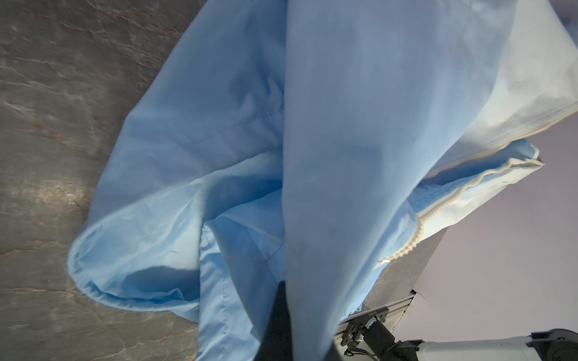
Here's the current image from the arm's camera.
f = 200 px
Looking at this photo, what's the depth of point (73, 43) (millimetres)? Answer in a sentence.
Along the camera's viewing axis, point (73, 43) is 108 millimetres out.

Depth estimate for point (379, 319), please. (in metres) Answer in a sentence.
Point (379, 319) has a depth from the camera of 0.542 metres.

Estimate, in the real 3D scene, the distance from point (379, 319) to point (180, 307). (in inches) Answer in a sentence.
distance from point (379, 319) to point (180, 307) is roughly 21.8 inches

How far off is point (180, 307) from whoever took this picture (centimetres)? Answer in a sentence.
The distance from the camera to point (180, 307) is 17.3 centimetres.

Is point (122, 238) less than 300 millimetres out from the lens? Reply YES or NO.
YES

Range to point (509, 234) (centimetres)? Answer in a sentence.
In camera coordinates, point (509, 234) has a depth of 56.9 centimetres.

